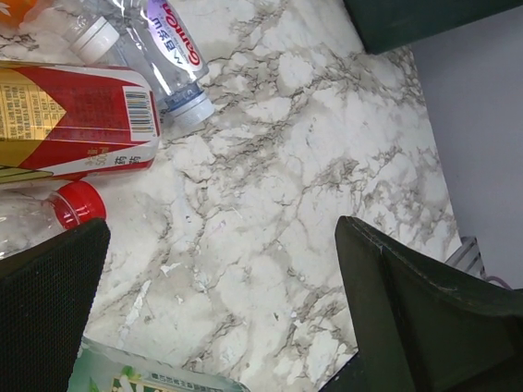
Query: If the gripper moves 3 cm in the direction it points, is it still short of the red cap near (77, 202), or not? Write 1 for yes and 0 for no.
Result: 1
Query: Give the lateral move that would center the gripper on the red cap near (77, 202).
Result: Roughly 8.3 cm left for the red cap near (77, 202).
